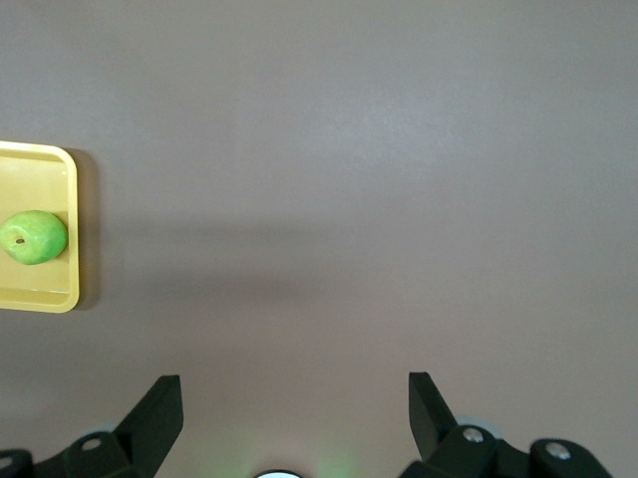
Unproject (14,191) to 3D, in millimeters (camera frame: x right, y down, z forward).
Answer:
(-490, -78, 610)

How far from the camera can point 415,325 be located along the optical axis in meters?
0.643

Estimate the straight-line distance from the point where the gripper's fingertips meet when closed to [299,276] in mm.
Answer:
467

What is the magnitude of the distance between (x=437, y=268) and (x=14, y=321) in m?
0.719

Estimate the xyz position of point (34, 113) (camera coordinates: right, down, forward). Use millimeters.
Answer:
(-442, -197, 589)

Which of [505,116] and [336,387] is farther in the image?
[336,387]

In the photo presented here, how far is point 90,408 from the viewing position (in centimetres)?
68.2

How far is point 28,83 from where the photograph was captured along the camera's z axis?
581mm

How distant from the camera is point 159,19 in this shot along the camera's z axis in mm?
562

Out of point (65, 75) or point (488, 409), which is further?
point (488, 409)

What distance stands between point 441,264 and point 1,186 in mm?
714

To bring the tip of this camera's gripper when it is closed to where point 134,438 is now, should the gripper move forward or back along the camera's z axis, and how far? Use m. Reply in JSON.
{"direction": "back", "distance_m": 0.051}

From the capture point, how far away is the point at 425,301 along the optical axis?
63.5 cm

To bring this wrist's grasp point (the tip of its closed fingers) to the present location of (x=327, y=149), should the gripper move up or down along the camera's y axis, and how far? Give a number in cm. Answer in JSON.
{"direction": "up", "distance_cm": 19.9}

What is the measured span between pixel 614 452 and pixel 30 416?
1.046 meters

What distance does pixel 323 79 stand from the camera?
0.574 m

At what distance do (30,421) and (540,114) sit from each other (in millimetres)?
1006

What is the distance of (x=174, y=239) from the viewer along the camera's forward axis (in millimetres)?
623

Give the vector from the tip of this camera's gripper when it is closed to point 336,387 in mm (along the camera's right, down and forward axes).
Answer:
(37, 196, 503)

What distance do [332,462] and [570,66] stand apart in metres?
0.758

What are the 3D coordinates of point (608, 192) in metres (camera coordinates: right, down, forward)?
(0.450, -0.075, 0.598)

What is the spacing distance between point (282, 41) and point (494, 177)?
382 mm

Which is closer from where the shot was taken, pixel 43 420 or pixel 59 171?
pixel 59 171

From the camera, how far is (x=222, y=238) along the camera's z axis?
621 mm

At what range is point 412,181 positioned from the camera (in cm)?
60.0
